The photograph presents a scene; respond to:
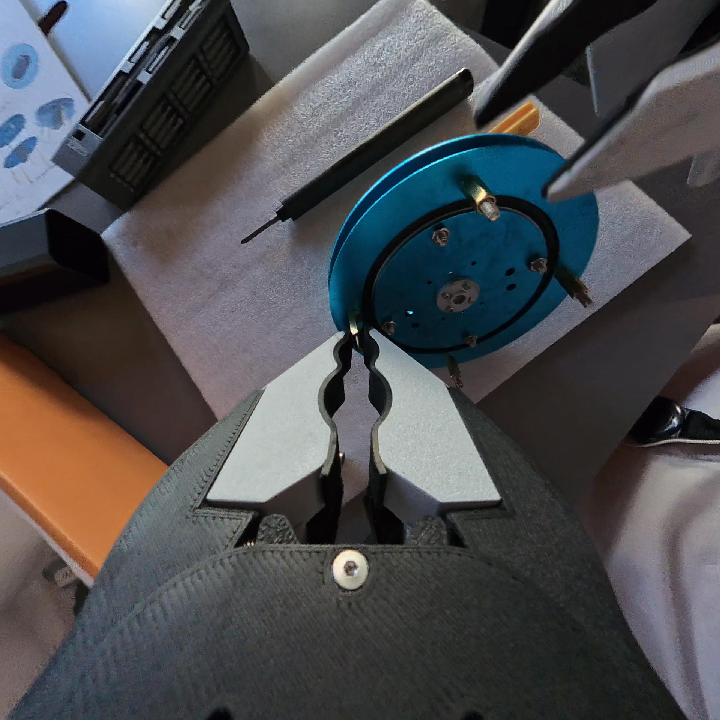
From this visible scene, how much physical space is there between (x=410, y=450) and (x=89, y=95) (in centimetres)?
40.5

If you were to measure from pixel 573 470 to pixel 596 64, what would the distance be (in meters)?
0.192

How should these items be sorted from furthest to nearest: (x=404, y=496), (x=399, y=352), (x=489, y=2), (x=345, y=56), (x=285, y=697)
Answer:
(x=489, y=2) → (x=345, y=56) → (x=399, y=352) → (x=404, y=496) → (x=285, y=697)

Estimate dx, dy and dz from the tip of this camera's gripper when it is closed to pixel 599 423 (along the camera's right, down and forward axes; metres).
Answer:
(0.146, 0.053, 0.031)

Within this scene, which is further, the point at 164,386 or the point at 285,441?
the point at 164,386

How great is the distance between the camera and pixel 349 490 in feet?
0.644

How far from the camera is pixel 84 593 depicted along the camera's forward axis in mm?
192

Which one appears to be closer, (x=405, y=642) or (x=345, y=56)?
(x=405, y=642)

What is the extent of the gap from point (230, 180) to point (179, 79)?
74 millimetres

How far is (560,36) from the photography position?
0.086m

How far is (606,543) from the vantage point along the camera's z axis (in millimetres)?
183

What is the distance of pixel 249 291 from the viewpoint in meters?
0.221

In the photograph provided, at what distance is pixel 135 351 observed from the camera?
229 mm

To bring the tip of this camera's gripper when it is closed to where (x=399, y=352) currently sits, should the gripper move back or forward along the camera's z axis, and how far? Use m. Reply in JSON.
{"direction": "back", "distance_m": 0.039}

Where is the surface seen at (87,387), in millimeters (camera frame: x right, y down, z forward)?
(-209, 21, 231)

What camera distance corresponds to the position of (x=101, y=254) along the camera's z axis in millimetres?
237

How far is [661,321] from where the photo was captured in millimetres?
186

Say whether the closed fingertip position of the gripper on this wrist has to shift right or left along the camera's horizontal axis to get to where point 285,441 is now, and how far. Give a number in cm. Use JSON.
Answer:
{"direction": "left", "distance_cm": 1.9}

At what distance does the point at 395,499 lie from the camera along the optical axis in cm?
7.1

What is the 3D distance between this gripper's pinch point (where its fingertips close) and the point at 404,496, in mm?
96

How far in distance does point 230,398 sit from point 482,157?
19.8 cm

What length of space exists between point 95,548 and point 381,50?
14.02 inches

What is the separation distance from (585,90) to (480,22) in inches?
48.33

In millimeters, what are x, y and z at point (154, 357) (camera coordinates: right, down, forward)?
(-154, -2, 227)

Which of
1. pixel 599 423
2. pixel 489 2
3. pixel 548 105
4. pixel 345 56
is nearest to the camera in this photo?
pixel 599 423

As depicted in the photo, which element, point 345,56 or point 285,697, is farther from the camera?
point 345,56

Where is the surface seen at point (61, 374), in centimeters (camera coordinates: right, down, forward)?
(-23.3, 1.2, 23.5)
